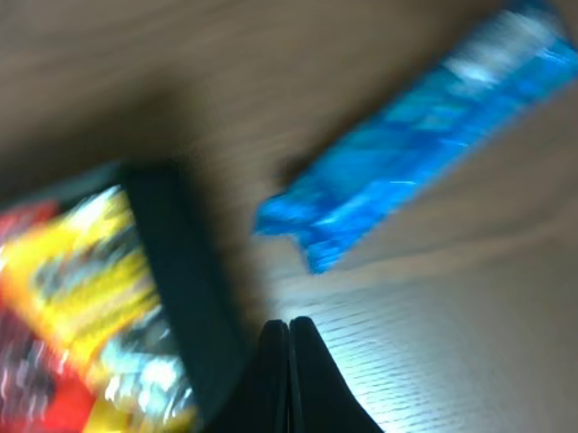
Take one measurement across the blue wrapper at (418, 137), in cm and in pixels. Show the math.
Actual span ~ 4.4 cm
Endpoints: (392, 103), (444, 172)
Span in the image = sqrt((444 - 392)**2 + (172 - 103)**2) = 86 px
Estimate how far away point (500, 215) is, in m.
0.241
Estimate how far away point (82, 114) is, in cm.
28.3
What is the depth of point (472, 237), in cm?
24.5
